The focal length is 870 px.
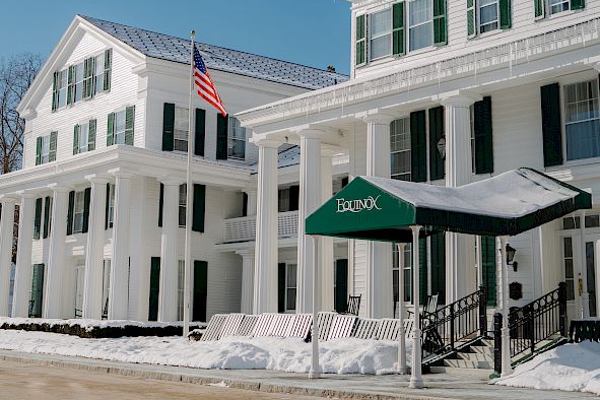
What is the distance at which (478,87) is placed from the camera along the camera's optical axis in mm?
20374

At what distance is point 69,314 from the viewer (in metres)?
35.2

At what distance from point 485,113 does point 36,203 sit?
21849mm

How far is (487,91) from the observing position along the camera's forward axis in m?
20.7

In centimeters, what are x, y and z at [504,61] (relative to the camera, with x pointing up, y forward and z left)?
(307, 1971, -445)

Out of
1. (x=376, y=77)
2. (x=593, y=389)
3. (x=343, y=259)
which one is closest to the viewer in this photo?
(x=593, y=389)

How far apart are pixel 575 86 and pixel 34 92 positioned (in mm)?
26301

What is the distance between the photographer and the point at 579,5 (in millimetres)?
20881

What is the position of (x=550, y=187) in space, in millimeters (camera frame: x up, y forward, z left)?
(277, 17488, -4749)

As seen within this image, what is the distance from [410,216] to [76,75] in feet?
83.2

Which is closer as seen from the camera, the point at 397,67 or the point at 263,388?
the point at 263,388

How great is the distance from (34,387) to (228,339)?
809 centimetres

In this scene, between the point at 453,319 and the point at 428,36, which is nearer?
the point at 453,319

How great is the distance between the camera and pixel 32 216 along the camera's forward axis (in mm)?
36775

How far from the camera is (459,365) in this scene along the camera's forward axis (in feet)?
60.2

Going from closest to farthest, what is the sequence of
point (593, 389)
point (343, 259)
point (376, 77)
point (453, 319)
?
point (593, 389) → point (453, 319) → point (376, 77) → point (343, 259)

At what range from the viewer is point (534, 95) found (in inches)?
848

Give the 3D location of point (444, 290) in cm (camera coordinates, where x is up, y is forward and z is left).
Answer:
(-217, 2205, -344)

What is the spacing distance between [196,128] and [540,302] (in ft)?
56.8

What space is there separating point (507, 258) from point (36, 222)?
23.9m

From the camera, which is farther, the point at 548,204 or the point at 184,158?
the point at 184,158

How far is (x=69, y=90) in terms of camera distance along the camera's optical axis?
37026mm

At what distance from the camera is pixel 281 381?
16.2 m
